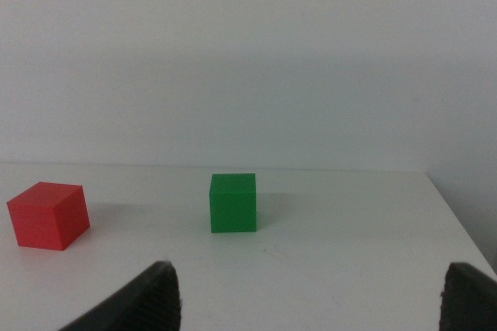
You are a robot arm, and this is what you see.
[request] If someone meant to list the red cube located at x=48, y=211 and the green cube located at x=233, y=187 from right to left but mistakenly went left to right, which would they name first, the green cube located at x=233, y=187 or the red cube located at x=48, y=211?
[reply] The red cube
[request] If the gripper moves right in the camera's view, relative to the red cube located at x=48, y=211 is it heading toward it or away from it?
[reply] Away from it
